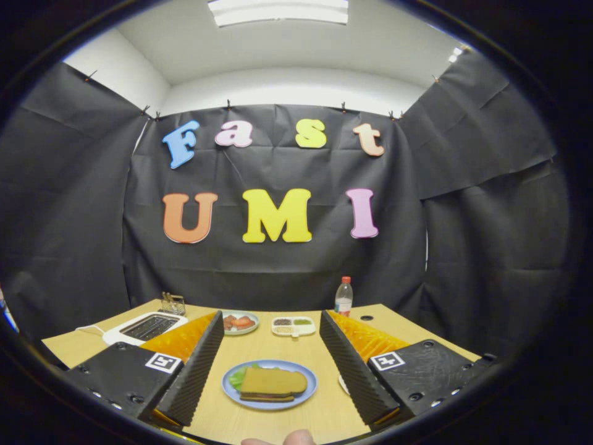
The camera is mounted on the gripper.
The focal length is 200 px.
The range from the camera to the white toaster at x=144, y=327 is 26.0 cm.
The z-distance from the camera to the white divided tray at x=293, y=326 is 64.5 cm.
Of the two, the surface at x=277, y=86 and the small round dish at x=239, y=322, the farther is the surface at x=277, y=86.
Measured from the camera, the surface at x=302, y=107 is 111.8 cm away.
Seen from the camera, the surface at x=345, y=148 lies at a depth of 111.5 cm.
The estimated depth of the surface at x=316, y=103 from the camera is 115.0 cm.
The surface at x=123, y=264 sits 76.1 cm from the camera.
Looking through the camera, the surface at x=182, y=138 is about 98.9 cm away.
